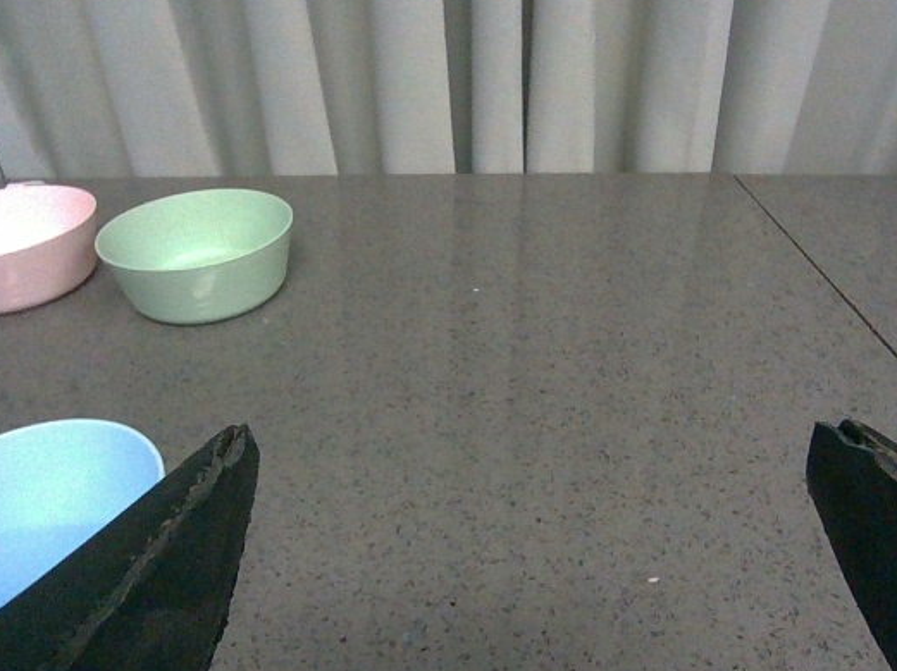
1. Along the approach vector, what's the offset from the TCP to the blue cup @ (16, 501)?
Along the gripper's pointing direction, the blue cup @ (16, 501) lies ahead of the fingertips by 7.7 cm.
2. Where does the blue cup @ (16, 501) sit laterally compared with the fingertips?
The left/right gap between the gripper fingers and the blue cup @ (16, 501) measures 14.9 cm left.
